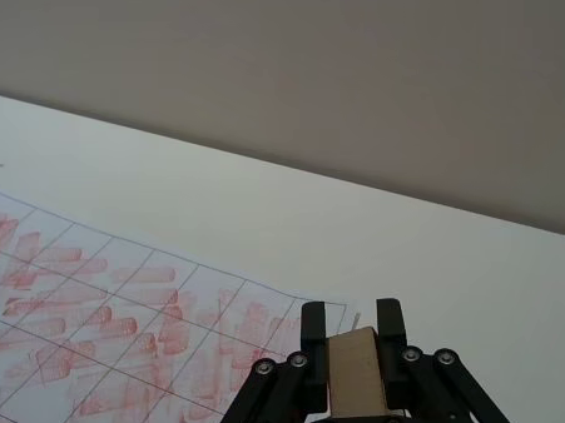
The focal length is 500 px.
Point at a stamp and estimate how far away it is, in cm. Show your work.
Pixel: (355, 373)
Opposite edges: (328, 380), (380, 370)
Span in pixels = √((380 - 328)² + (380 - 370)²) = 53 px
Real span ≈ 1.6 cm
Depth = focal length · real span / span in pixels = 500 · 1.6 / 53 = 15.1 cm
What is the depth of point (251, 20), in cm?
35.3
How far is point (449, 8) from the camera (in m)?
0.299
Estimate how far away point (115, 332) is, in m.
0.279
